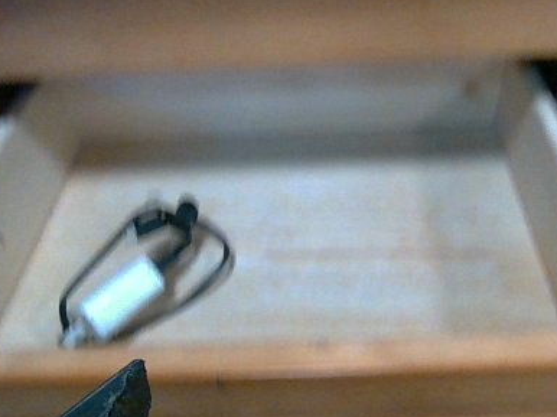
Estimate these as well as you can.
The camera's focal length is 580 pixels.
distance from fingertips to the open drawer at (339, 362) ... 101 millimeters
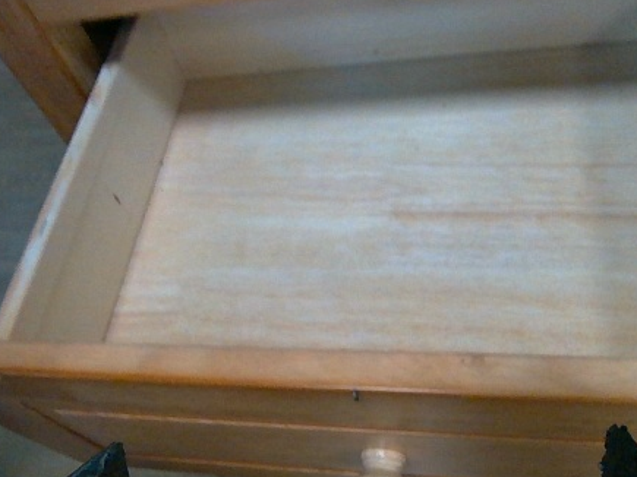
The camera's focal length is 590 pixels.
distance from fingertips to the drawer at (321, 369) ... 85 millimeters
